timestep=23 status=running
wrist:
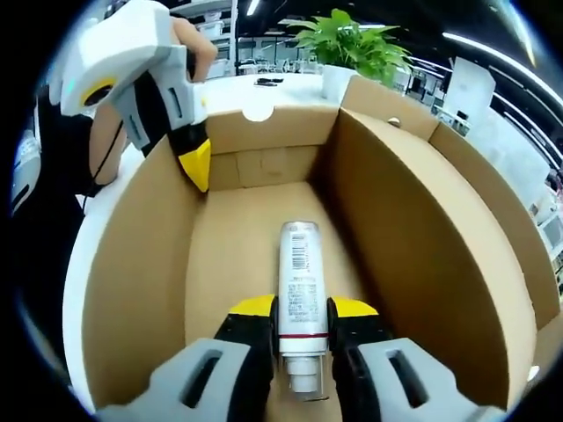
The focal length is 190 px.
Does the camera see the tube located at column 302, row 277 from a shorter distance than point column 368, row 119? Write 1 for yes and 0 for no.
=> 1
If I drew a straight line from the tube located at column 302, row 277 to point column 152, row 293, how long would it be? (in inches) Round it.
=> 4
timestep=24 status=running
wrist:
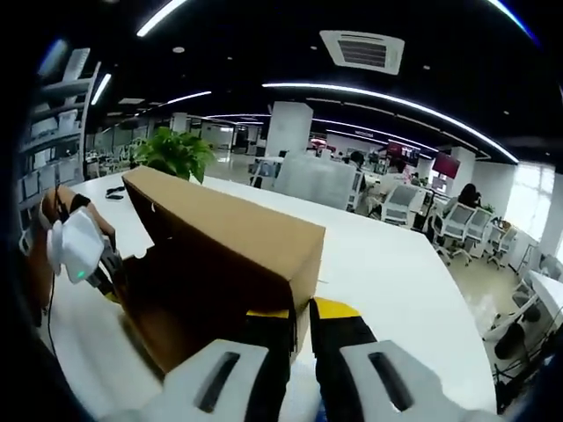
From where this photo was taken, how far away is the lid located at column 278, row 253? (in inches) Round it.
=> 3
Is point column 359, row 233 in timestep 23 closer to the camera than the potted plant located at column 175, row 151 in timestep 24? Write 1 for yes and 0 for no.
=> 1
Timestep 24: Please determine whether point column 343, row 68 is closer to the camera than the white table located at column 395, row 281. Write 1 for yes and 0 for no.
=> 0
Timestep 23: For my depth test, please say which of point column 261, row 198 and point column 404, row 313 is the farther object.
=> point column 261, row 198
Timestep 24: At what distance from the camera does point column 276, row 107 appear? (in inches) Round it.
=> 199
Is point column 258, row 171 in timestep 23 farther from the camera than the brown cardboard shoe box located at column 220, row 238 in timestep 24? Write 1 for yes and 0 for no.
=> 1
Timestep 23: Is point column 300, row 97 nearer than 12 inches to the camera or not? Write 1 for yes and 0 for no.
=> 0
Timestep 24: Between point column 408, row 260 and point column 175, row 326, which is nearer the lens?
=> point column 175, row 326
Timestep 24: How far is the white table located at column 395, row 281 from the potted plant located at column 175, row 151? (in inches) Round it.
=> 35
